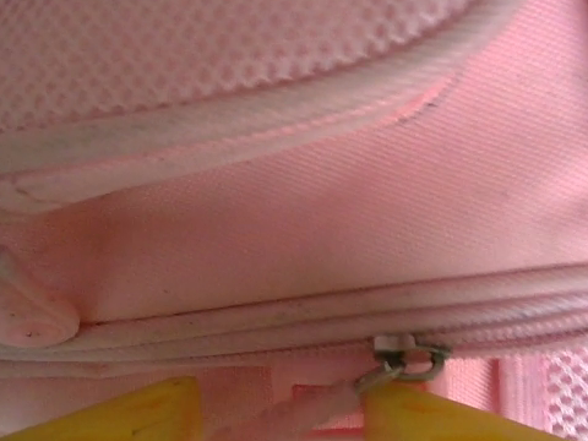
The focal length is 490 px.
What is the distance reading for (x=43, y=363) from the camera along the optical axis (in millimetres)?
94

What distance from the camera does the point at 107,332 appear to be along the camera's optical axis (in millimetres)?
90

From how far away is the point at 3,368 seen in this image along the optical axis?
0.10m

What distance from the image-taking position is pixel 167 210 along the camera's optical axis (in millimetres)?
83

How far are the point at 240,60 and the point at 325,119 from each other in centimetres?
1.3

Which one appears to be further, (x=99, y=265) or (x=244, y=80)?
(x=99, y=265)

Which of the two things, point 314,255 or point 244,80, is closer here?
point 244,80

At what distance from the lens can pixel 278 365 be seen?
0.299 feet

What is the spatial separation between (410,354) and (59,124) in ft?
0.22

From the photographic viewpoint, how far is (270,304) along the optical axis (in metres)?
0.09

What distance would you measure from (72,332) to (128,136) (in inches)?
1.83

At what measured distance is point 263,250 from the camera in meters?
0.09

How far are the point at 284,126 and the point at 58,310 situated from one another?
56 millimetres

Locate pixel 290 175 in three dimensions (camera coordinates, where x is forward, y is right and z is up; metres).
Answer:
(0.078, -0.001, 0.007)

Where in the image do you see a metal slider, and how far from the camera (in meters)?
(408,358), 0.086 meters

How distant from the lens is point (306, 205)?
8.1cm

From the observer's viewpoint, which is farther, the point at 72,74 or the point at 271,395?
the point at 271,395

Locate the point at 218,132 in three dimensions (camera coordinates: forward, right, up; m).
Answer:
(0.061, -0.009, 0.011)
